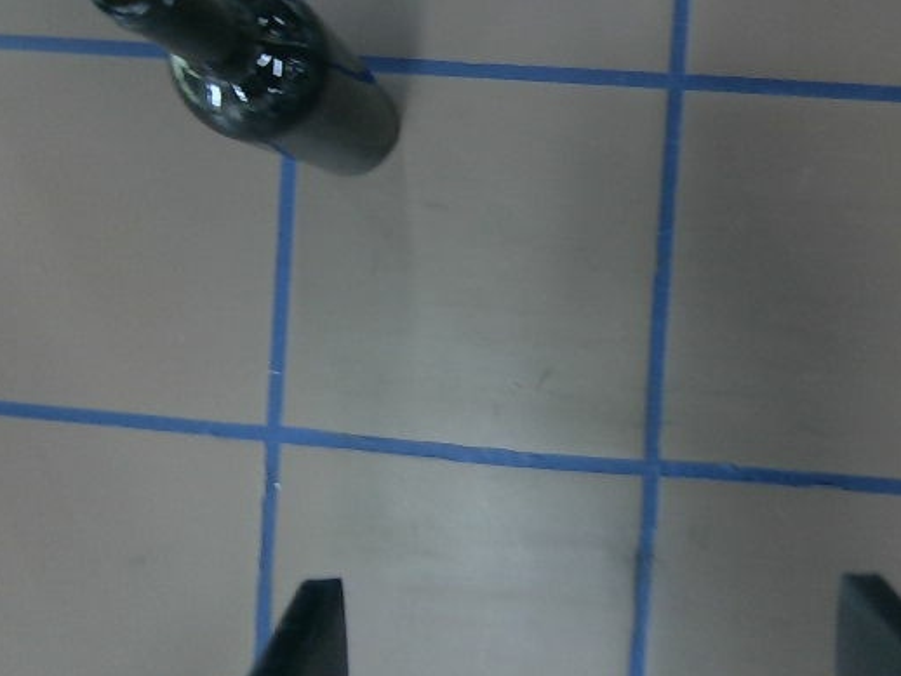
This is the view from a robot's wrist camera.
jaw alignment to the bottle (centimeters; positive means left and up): [12, 14]
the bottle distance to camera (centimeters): 33
